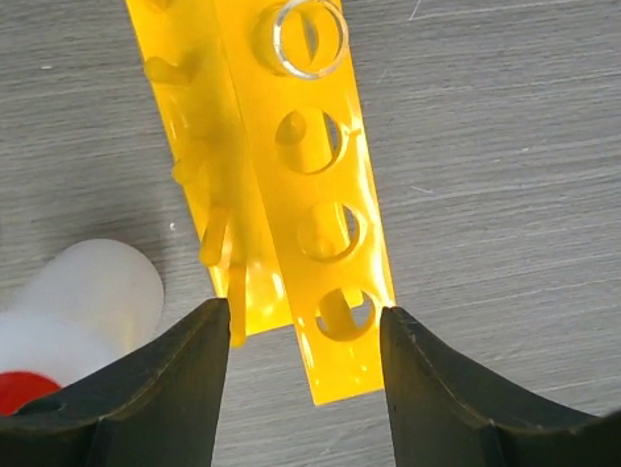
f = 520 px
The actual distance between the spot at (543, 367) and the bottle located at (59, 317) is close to 27.6cm.
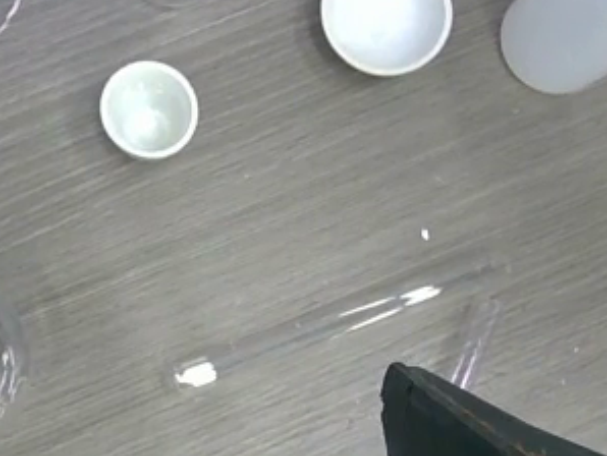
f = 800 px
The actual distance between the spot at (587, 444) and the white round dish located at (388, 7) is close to 24.3cm.
